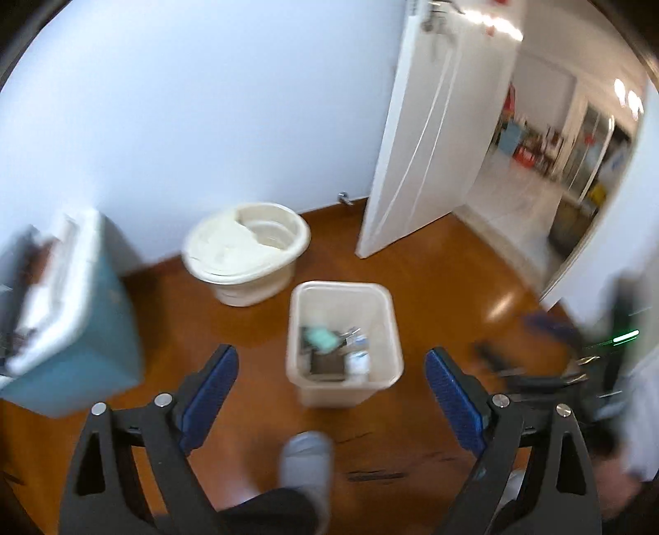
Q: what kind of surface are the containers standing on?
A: shiny brown floor
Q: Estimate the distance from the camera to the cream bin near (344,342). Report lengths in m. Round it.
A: Around 0.66 metres.
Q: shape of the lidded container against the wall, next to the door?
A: round
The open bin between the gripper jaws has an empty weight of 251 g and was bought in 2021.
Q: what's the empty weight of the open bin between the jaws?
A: 251 g
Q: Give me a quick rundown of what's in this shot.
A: A gripper with blue-padded jaws looks down at an open whitish bin with a few items in it, with a lidded tub, a blue container and an open white door around it.
